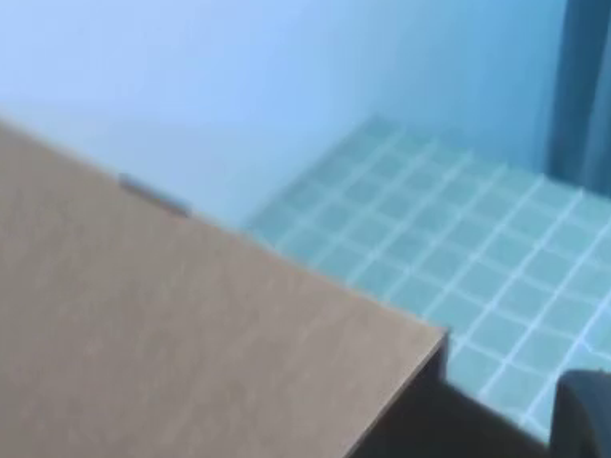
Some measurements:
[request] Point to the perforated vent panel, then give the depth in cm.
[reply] Not visible.
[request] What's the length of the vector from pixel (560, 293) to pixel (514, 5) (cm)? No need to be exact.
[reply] Around 48 cm.
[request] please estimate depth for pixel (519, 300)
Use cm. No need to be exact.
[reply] Around 84 cm.
